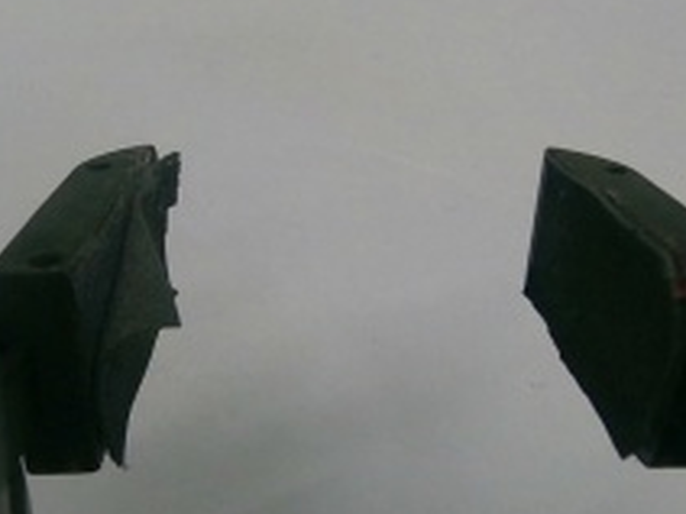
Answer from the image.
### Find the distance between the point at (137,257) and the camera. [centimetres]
9.6

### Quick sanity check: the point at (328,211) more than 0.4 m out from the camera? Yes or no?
No

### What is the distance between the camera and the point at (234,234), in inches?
6.9

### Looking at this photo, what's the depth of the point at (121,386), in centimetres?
9.2

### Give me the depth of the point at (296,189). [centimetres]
18.9

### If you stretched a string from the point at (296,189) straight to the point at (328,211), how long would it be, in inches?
0.4

